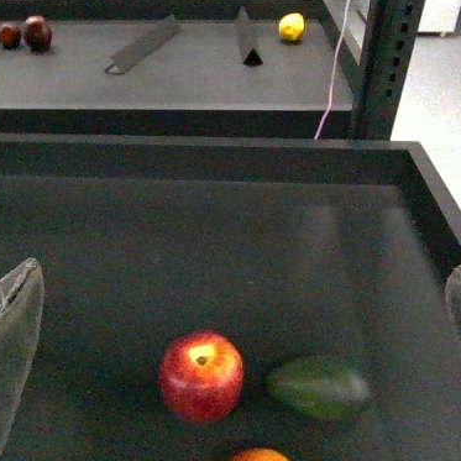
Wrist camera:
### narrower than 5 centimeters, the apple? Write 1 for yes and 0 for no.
0

